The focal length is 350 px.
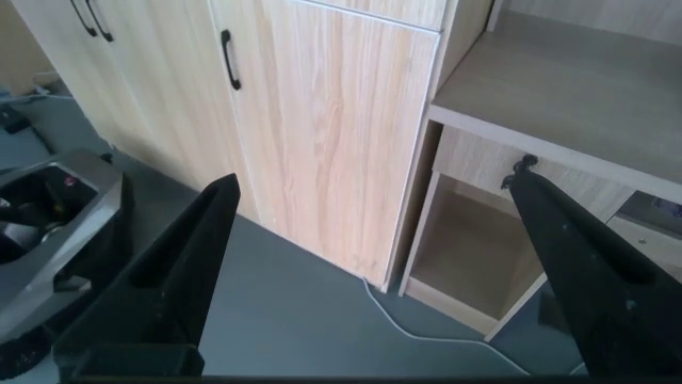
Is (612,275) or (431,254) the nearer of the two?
(612,275)

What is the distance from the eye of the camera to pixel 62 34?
3.436ft

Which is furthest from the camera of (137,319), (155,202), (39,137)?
(39,137)

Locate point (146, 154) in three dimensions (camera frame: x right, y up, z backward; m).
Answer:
(-0.741, 0.187, -1.338)

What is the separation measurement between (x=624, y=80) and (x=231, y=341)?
1.114 meters

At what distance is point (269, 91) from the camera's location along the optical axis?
743mm

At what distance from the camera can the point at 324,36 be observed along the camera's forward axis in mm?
589

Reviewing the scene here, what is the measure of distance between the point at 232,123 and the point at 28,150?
4.280 ft

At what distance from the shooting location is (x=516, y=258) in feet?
3.459

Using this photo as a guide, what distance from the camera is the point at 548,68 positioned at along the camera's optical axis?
650mm

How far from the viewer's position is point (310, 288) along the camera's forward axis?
1.121 meters

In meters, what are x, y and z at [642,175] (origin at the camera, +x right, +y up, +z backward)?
(0.422, 0.039, -0.482)

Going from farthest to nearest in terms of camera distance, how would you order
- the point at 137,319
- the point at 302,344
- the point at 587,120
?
1. the point at 302,344
2. the point at 587,120
3. the point at 137,319

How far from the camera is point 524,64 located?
0.661m

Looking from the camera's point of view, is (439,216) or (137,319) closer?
(137,319)

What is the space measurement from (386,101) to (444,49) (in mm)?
132

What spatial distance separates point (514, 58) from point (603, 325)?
725 mm

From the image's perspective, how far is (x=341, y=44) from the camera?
0.583 m

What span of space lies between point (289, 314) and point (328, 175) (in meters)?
0.486

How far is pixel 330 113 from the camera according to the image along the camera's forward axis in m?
0.697

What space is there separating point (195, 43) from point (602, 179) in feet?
2.679

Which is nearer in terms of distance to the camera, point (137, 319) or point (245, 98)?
point (137, 319)

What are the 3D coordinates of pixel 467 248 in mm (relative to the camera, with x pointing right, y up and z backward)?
(395, -140, -1078)
